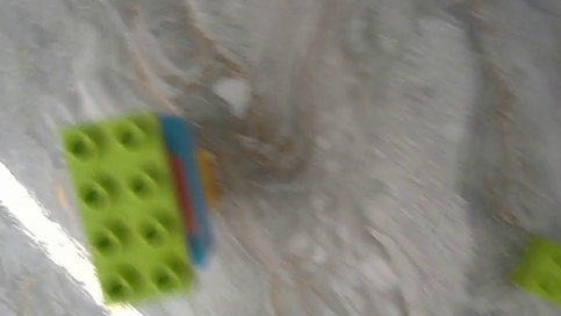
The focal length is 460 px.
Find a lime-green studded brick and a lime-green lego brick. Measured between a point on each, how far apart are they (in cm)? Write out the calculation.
Lime-green studded brick: at (116, 159), depth ≈ 14.9 cm
Lime-green lego brick: at (549, 271), depth ≈ 25.2 cm
Difference across the image ≈ 21.0 cm
Depth difference = 25.2 − 14.9 = 10.3 cm
Distance = √(difference across the image² + depth difference²) = √(21.0² + 10.3²) = 23.4 cm
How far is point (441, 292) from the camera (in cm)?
27.1
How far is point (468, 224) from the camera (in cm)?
26.7
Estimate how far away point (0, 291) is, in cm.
25.8
